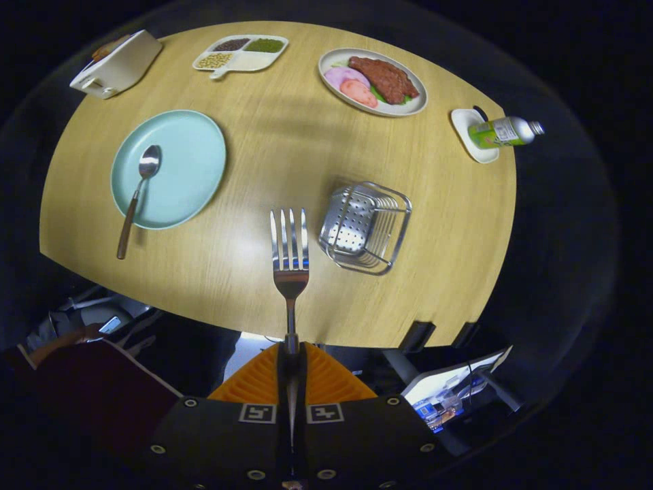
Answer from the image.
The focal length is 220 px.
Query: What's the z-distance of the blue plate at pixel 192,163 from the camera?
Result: roughly 25.5 centimetres
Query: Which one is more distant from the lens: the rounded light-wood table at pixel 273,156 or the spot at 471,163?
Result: the spot at 471,163
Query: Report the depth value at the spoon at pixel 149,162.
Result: roughly 23.2 centimetres
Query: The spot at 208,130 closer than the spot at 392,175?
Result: yes
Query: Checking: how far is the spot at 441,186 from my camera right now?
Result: roughly 33.4 centimetres
